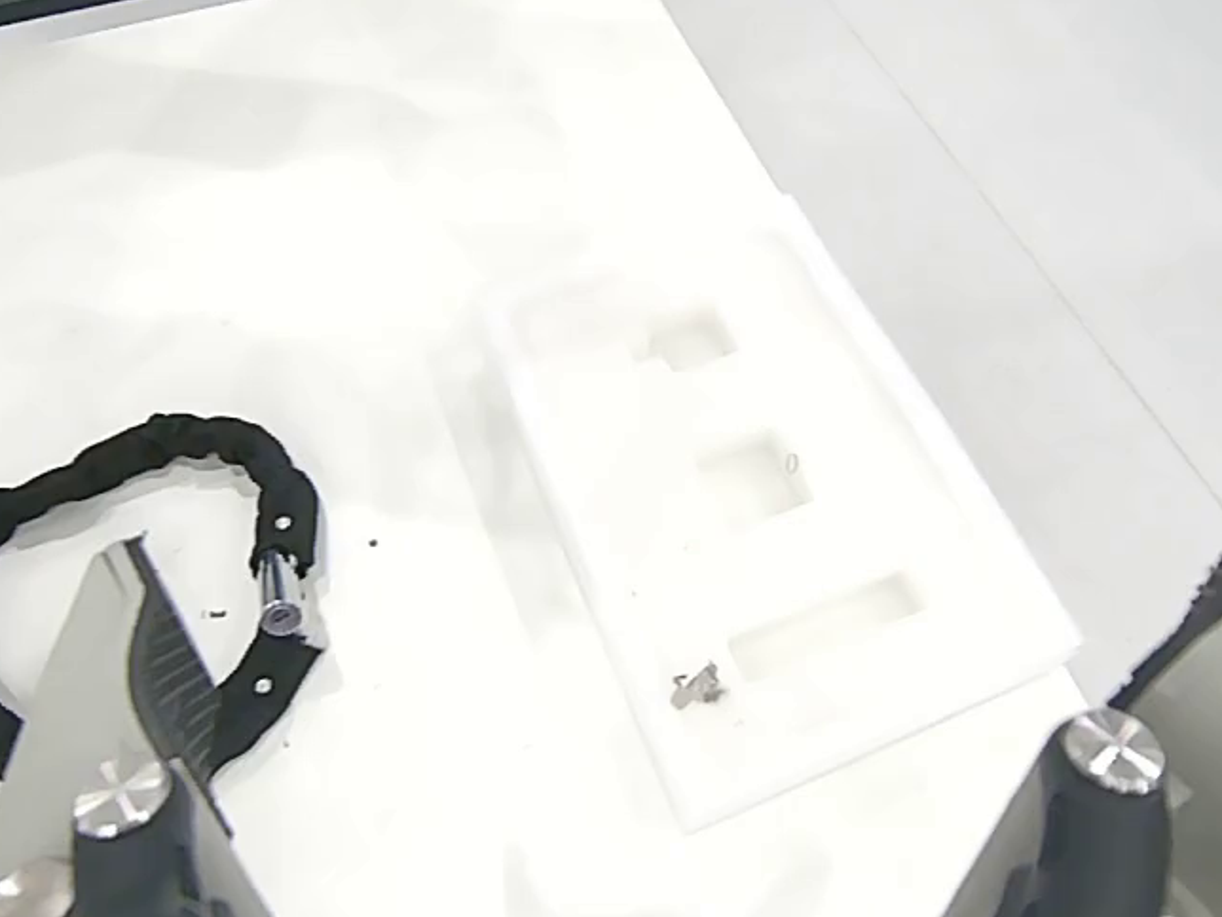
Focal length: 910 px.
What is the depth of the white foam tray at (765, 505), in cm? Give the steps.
True size ≈ 20.4 cm
Opposite edges: (576, 571), (938, 414)
Apparent size = √((938 - 576)² + (571 - 414)²) = 395 px
Depth = focal length × true size / apparent size = 910 × 20.4 / 395 = 47.0 cm
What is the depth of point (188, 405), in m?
0.502
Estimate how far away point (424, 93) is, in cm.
61.7
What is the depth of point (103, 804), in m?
0.086
